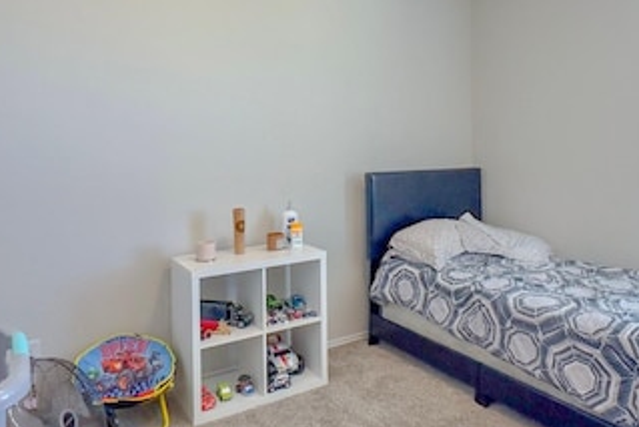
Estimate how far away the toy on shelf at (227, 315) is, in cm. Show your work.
Edges: (200, 306), (254, 319)
Physical span ≈ 28.4 cm
Span in pixels = √((254 − 200)² + (319 − 306)²) = 56 px
Focal length ≈ 510 px
Distance = focal length × physical span ÷ span in pixels = 510 × 28.4 ÷ 56 = 258.6 cm
